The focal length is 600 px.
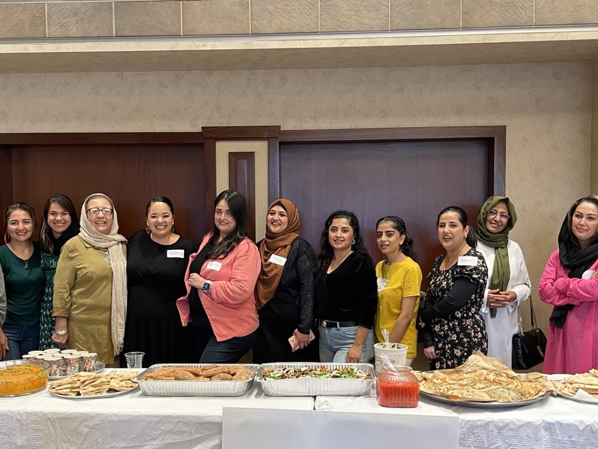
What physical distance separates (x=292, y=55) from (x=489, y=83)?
4.40 ft

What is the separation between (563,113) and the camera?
404 cm

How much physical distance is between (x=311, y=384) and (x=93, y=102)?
288 cm

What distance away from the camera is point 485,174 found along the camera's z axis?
422 centimetres

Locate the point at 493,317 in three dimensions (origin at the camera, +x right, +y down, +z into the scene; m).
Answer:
(1.06, 0.51, 3.28)

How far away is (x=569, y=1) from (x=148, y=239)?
111 inches

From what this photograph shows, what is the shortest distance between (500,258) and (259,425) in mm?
1895

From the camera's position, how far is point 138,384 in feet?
7.45

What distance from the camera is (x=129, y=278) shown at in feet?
11.1

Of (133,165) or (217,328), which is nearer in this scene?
(217,328)

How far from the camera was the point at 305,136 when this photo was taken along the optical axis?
4.13 m

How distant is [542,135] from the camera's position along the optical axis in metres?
4.05

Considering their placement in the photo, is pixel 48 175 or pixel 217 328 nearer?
pixel 217 328

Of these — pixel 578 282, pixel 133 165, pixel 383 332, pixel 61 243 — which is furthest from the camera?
pixel 133 165

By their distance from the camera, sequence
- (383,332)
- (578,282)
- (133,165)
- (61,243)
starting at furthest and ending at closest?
(133,165) > (61,243) > (578,282) > (383,332)

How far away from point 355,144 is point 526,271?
58.1 inches

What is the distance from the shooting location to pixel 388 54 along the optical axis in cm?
382

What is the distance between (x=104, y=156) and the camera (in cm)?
437

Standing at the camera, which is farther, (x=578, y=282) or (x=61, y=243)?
(x=61, y=243)

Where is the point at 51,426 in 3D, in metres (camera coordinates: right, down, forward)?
(-0.87, 0.71, 2.06)

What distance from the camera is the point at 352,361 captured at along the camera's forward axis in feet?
10.4

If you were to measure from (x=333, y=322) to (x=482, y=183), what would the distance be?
1.69 meters

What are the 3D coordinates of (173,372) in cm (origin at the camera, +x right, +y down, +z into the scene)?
(-48, 57, 229)
